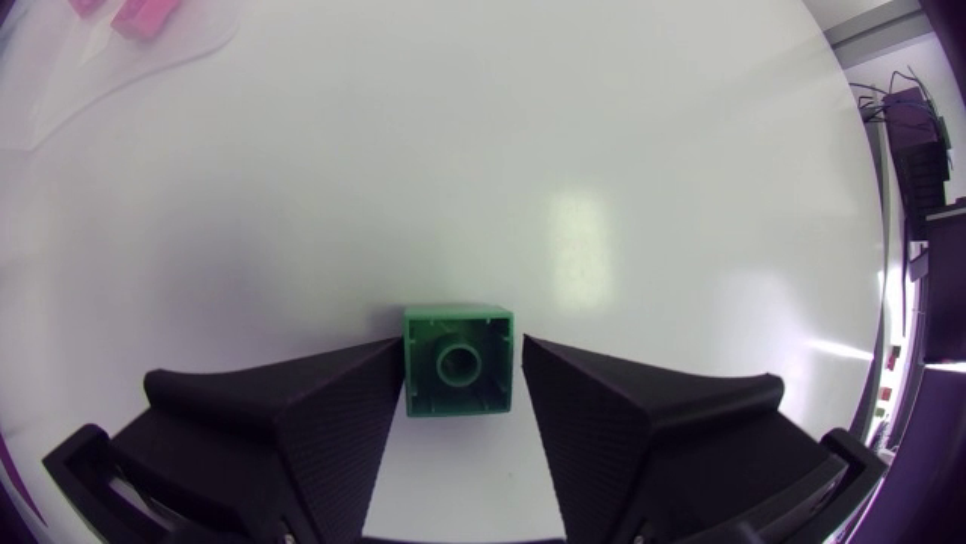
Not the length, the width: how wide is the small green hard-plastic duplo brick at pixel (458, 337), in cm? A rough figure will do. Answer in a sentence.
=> The small green hard-plastic duplo brick at pixel (458, 337) is approximately 3 cm in width.
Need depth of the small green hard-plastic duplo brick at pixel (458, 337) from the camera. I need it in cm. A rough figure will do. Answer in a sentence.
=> The range from the camera to the small green hard-plastic duplo brick at pixel (458, 337) is 10 cm.
